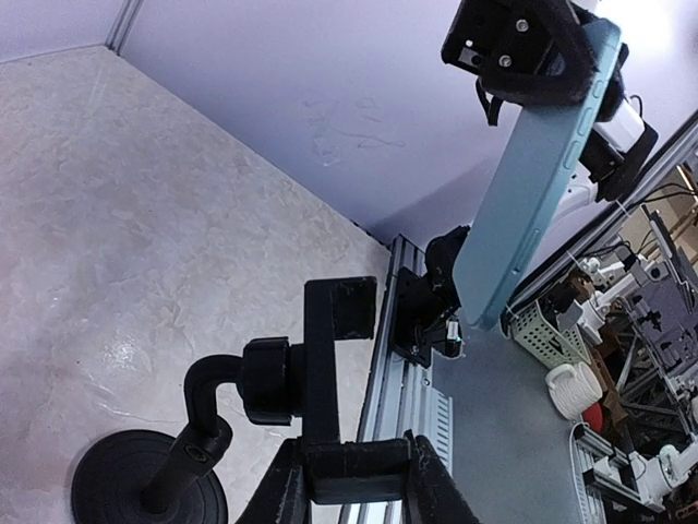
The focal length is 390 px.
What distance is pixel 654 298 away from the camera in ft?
11.146

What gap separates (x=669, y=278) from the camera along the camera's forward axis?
0.662 m

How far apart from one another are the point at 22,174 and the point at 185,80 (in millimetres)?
451

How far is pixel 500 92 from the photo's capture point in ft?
0.542

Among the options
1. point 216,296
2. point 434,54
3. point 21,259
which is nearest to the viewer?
point 21,259

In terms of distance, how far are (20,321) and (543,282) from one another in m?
0.828

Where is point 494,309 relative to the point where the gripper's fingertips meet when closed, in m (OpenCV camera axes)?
(0.058, -0.032, 0.055)

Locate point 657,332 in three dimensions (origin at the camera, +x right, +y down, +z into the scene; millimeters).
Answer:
(3257, 735, 3140)

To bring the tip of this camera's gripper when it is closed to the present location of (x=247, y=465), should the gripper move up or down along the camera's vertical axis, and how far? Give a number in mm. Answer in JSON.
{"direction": "down", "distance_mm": 113}

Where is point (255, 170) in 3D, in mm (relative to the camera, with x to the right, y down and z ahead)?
(-152, -148, 597)

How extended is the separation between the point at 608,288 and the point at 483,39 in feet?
4.311

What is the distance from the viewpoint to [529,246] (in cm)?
13.9

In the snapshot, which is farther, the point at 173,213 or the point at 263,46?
the point at 263,46

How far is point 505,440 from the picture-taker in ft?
1.653

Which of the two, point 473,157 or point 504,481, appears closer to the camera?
point 504,481

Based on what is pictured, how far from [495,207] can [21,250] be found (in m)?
0.373

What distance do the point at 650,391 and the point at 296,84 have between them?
12.612ft

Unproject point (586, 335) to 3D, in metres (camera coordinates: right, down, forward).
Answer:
(0.830, 0.255, 1.165)

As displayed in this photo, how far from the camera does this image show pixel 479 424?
1.624ft

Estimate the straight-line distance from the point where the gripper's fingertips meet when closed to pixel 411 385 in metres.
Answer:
0.398

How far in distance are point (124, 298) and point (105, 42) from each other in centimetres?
65.7

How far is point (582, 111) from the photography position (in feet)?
0.382

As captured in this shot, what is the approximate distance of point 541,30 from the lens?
0.144 meters

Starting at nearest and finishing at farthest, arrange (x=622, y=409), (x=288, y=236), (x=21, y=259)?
(x=21, y=259), (x=288, y=236), (x=622, y=409)

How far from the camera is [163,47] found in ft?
2.071

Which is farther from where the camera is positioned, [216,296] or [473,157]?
[473,157]

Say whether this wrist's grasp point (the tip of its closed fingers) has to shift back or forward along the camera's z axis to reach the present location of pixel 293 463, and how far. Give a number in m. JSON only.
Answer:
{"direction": "back", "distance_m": 0.017}
